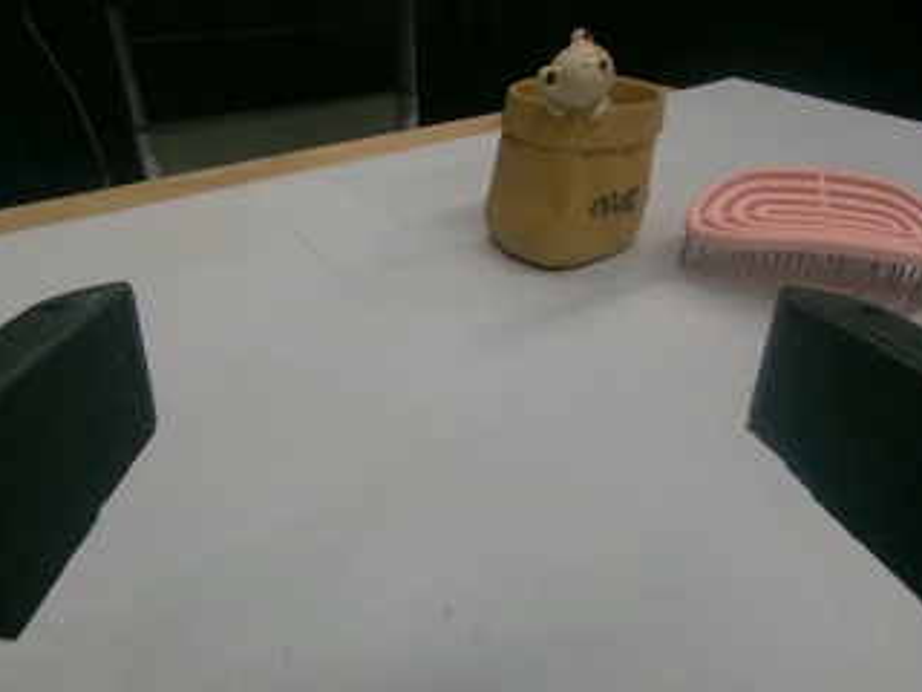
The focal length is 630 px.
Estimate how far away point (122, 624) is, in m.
0.161
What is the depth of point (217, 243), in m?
0.340
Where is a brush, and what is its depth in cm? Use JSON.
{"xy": [825, 226], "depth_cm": 28.1}
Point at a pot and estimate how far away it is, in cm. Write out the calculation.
Pixel: (571, 174)
Edge pixels: (553, 269), (597, 43)
Span in pixels = √((597 - 553)² + (269 - 43)²) = 230 px
True span ≈ 10.2 cm
Distance from the camera = focal length × true span / span in pixels = 630 × 10.2 / 230 = 27.9 cm
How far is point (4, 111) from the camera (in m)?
1.353
